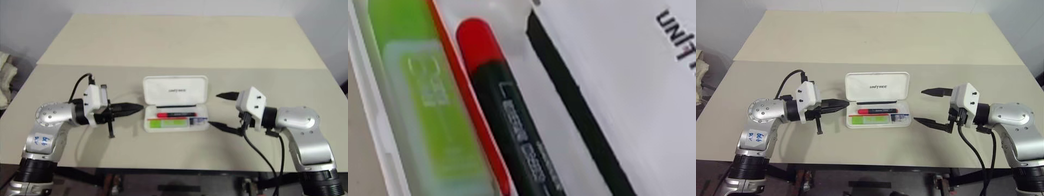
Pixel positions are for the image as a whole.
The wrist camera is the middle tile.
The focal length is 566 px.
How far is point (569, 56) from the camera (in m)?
0.27
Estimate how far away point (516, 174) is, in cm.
21.9
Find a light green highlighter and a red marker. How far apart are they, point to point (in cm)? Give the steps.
Light green highlighter: pixel (428, 93), depth ~ 22.7 cm
Red marker: pixel (522, 142), depth ~ 22.5 cm
Difference across the image ~ 4.3 cm
Depth difference = 22.7 - 22.5 = 0.2 cm
Straight-line distance = sqrt(difference across the image**2 + depth difference**2) = sqrt(4.3**2 + 0.2**2) = 4.3 cm
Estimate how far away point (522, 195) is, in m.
0.21
